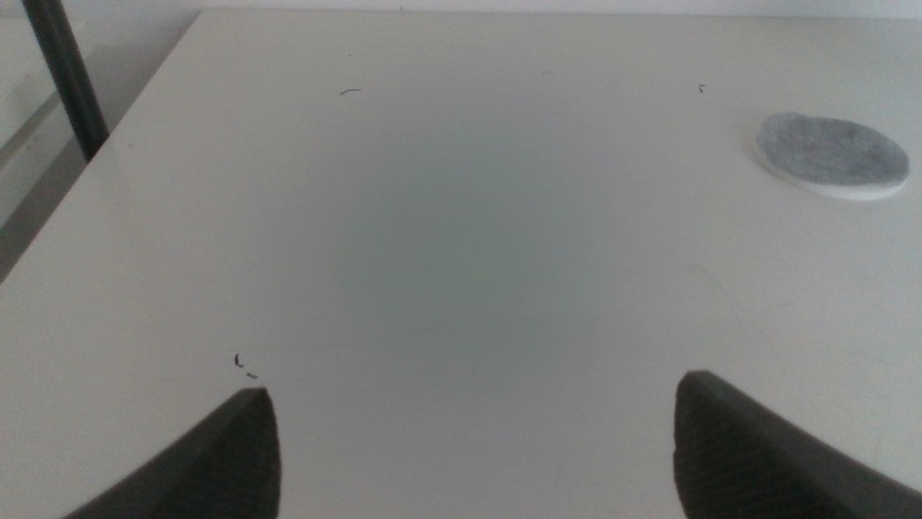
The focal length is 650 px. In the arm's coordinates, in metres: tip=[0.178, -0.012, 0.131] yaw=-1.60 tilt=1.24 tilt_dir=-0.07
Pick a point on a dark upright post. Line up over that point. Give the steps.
Dark upright post: at (62, 72)
Going straight down, the gripper lands: below the image
Offset right in the image ≈ -0.225 m
Offset up in the image ≈ 0.292 m
Image right, in the arm's axes = (cos(yaw), sin(yaw)) = (cos(-1.60), sin(-1.60)) = (-0.029, -1.000)
Image up, in the arm's axes = (-sin(yaw), cos(yaw)) = (1.000, -0.029)
Move = offset right × image right + offset up × image up = -0.225 × (-0.029, -1.000) + 0.292 × (1.000, -0.029) = (0.299, 0.217) m
Goal = tip + move = (0.178, -0.012) + (0.299, 0.217) = (0.477, 0.205) m
Length of the move = √(0.299² + 0.217²) = 0.369 m
Lined up already (within 0.02 m)? 0.369 ≥ 0.02, so no
